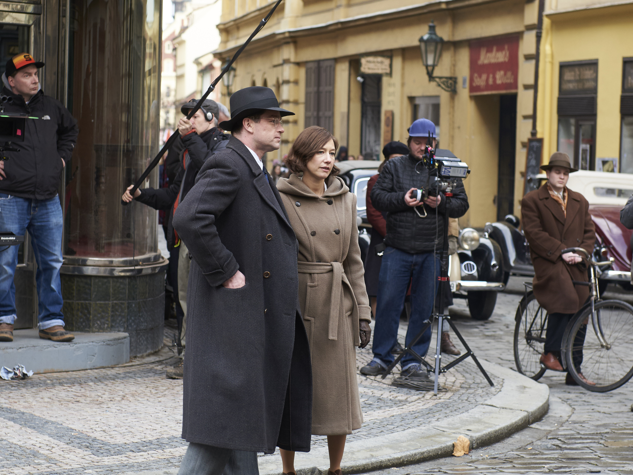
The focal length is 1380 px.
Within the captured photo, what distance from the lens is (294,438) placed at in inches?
232

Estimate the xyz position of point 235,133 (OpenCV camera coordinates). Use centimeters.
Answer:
(-35, -45, 592)

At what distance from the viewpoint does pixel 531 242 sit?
10091mm

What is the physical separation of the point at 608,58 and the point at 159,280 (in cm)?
1461

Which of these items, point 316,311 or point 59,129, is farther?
point 59,129

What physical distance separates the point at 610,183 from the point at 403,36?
44.0ft

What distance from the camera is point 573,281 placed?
9.97 metres

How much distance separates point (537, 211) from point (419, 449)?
3.20 meters

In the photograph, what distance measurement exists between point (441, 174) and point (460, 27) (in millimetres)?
18493

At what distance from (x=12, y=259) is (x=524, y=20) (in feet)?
56.7

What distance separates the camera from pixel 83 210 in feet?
33.5

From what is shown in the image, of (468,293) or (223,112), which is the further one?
(468,293)

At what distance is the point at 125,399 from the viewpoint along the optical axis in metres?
8.51

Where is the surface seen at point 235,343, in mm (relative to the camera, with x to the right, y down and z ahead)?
(-335, 435, 5664)

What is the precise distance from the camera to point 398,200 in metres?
9.65

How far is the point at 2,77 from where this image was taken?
10294 mm

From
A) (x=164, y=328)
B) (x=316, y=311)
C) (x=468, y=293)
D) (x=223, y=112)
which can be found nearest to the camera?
(x=316, y=311)

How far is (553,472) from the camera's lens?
708cm

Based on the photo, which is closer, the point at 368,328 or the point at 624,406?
the point at 368,328

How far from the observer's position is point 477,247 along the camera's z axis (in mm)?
13764

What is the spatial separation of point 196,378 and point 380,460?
1738 mm

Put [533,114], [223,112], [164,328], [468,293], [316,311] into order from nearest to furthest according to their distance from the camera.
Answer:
[316,311] < [223,112] < [164,328] < [468,293] < [533,114]

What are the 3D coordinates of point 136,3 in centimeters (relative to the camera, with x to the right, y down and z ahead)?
(-133, -173, 1019)
